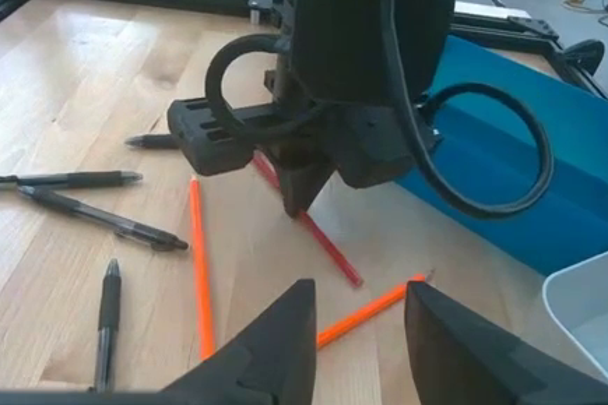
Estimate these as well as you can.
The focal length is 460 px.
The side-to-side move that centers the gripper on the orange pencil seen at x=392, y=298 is four centimetres right.
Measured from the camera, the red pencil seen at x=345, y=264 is thirty-three centimetres away.
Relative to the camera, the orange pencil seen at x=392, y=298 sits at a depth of thirty-one centimetres.
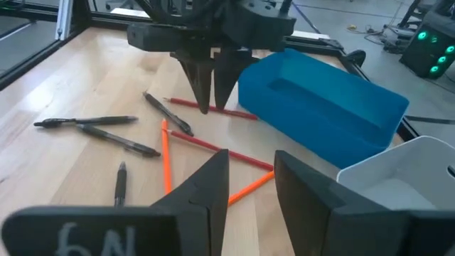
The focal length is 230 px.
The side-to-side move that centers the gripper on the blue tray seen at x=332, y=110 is twenty centimetres right.
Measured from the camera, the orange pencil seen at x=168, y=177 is thirty centimetres away.
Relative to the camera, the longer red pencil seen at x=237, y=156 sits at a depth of thirty-four centimetres.
